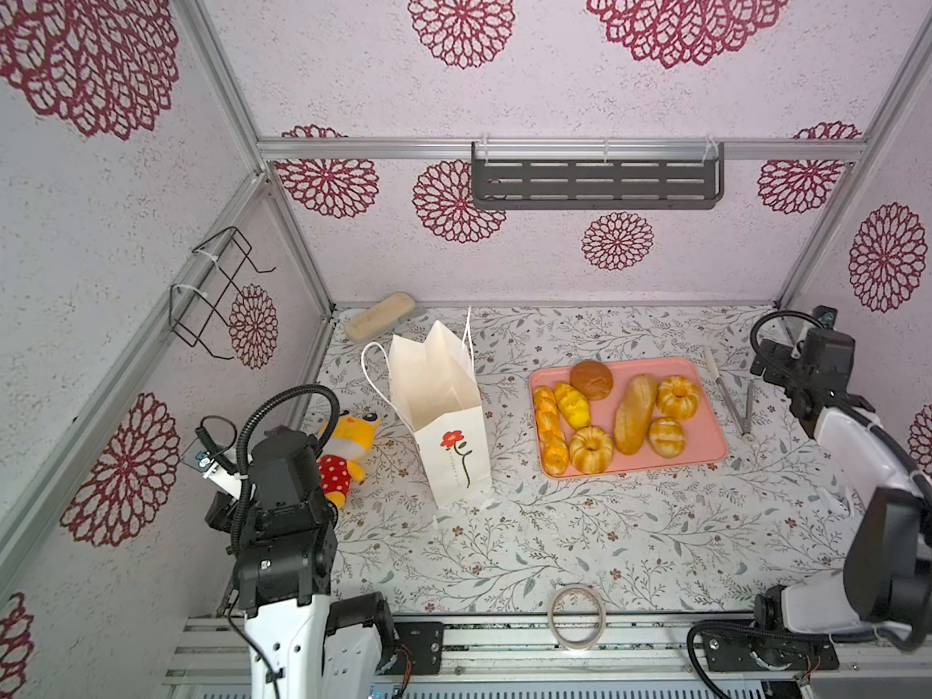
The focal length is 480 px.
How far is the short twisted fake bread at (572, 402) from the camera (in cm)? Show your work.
Endpoints: (559, 382), (586, 423)
Physical size ≈ 10.3 cm
Apparent size = √((586 - 559)² + (423 - 382)²) = 49 px
Distance = focal length × physical size / apparent size = 480 × 10.3 / 49 = 100.9 cm
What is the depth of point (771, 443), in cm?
99.0
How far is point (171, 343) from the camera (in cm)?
70.7
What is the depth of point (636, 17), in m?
0.791
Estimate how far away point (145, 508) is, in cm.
70.5
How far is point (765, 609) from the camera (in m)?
0.685
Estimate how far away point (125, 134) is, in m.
0.666
